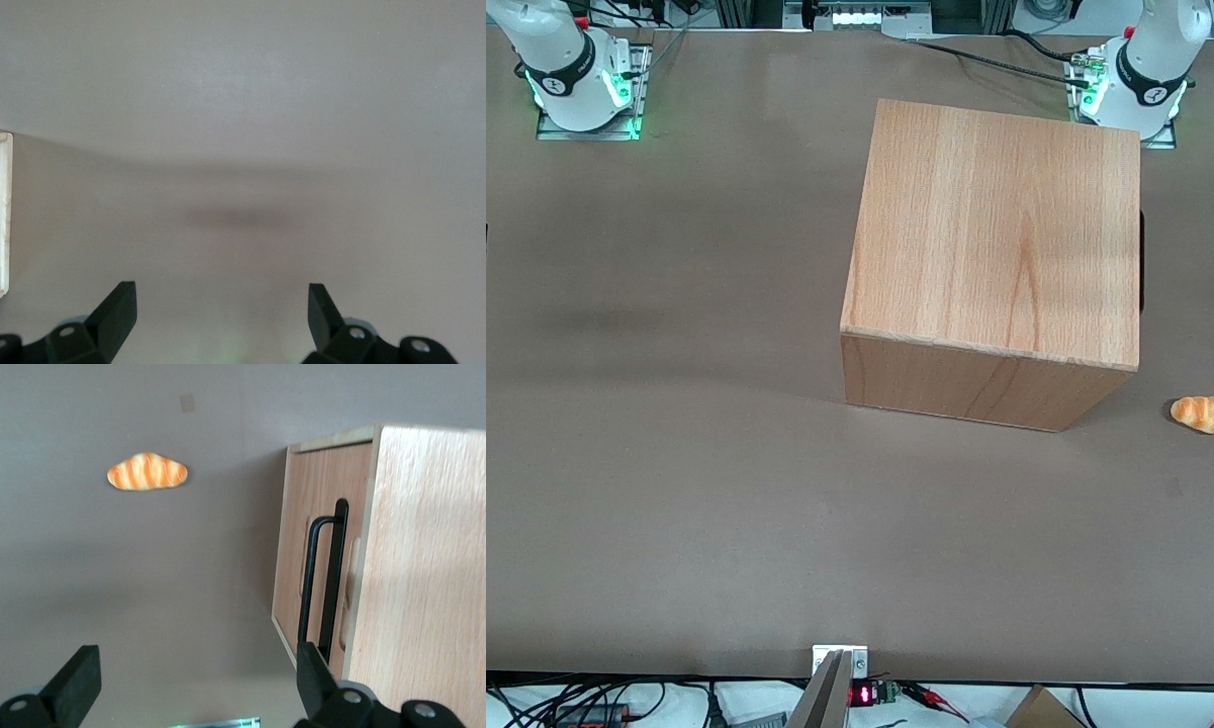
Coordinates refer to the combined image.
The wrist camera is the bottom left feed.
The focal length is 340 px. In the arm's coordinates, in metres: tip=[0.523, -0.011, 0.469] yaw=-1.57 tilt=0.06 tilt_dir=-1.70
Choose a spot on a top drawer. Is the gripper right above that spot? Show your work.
Top drawer: at (314, 540)
Going straight down, the gripper lands at: (198, 511)
Error right in the image ~ 0.130 m
Error up in the image ~ 0.000 m
Image right, in the arm's axes = (cos(yaw), sin(yaw)) = (cos(-1.57), sin(-1.57)) = (0.001, -1.000)
Image up, in the arm's axes = (-sin(yaw), cos(yaw)) = (1.000, 0.001)
Move = error right * image right + error up * image up = 0.130 * (0.001, -1.000) + 0.000 * (1.000, 0.001) = (0.000, -0.130) m
Goal = tip + move = (0.523, -0.011) + (0.000, -0.130) = (0.523, -0.141) m
Distance to move = sqrt(0.000**2 + (-0.130)**2) = 0.130 m
Lined up (within 0.02 m)? 0.130 >= 0.02, so no
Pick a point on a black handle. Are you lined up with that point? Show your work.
Black handle: at (334, 577)
Going straight down, the gripper lands at: (198, 511)
Error right in the image ~ 0.155 m
Error up in the image ~ -0.044 m
Image right, in the arm's axes = (cos(yaw), sin(yaw)) = (cos(-1.57), sin(-1.57)) = (0.001, -1.000)
Image up, in the arm's axes = (-sin(yaw), cos(yaw)) = (1.000, 0.001)
Move = error right * image right + error up * image up = 0.155 * (0.001, -1.000) + (-0.044) * (1.000, 0.001) = (-0.044, -0.155) m
Goal = tip + move = (0.523, -0.011) + (-0.044, -0.155) = (0.479, -0.166) m
Distance to move = sqrt((-0.044)**2 + (-0.155)**2) = 0.161 m
Lined up (within 0.02 m)? 0.161 >= 0.02, so no
